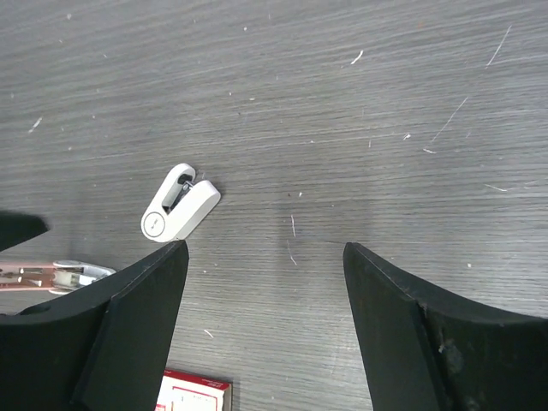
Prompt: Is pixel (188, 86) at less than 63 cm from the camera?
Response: Yes.

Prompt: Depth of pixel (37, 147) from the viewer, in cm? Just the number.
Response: 36.1

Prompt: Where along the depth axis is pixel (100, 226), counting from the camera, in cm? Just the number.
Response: 32.3

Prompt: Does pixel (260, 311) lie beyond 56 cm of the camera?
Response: No.

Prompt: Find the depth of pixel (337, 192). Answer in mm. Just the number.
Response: 251

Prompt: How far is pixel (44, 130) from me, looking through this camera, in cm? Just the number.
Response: 35.9

